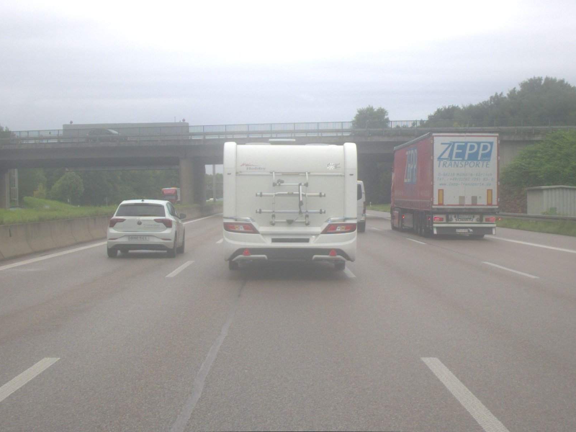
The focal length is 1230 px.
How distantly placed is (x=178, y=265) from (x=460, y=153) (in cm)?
1990

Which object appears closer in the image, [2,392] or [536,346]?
[2,392]

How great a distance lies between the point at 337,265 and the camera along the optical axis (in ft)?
79.0

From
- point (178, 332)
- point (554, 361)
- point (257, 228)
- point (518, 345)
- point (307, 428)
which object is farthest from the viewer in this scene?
point (257, 228)

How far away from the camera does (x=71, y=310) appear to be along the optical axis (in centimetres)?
1641

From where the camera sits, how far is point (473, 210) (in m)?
44.7

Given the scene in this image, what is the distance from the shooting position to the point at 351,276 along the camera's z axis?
21102mm

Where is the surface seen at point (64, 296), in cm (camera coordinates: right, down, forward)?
(-336, 121, 1856)

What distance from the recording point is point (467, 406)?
904 centimetres

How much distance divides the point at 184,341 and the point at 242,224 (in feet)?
26.6

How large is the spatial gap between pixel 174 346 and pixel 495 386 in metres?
3.93

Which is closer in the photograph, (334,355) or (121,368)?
(121,368)

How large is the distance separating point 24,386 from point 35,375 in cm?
53

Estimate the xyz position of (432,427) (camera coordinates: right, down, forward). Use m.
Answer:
(0.96, 1.40, 8.22)

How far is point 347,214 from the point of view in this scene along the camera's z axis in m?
21.2

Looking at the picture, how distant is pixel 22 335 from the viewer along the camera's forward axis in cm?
1350

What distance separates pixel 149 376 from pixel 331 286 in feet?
36.4

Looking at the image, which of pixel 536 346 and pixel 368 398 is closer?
pixel 368 398

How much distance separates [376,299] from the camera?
61.3 ft

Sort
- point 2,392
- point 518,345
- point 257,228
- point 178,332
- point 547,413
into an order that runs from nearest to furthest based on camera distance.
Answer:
point 547,413 → point 2,392 → point 518,345 → point 178,332 → point 257,228

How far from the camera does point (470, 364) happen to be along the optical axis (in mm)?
11413

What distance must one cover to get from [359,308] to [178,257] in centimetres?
1244

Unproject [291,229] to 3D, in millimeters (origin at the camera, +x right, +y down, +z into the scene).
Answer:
(61, 223, 21135)
